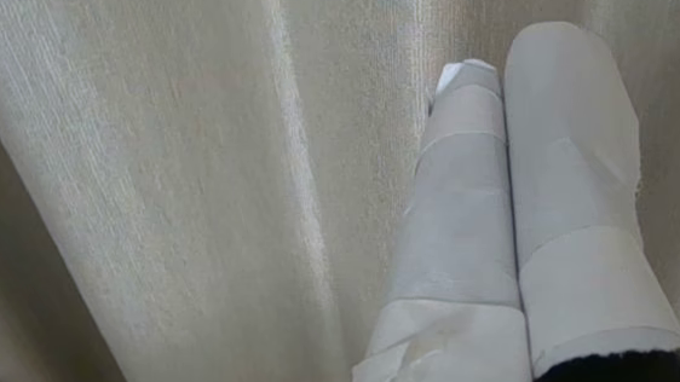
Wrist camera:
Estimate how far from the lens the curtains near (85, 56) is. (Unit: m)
0.243
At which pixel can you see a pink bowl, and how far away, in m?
Not visible
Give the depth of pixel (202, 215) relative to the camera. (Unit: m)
0.266
